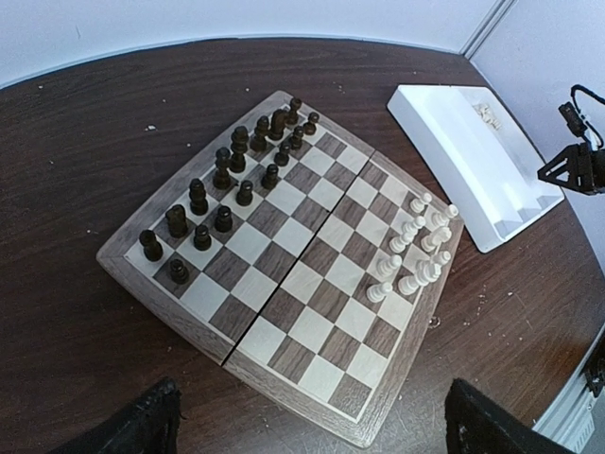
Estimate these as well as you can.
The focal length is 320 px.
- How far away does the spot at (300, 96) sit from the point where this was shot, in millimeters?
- 411 mm
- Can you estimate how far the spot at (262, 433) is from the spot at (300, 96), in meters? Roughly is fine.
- 0.40 m
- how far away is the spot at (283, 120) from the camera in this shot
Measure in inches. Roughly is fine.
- 12 in
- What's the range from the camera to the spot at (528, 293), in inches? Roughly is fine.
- 15 in
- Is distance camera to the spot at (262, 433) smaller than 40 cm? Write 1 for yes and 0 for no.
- 1
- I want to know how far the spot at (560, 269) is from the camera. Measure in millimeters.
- 436 mm
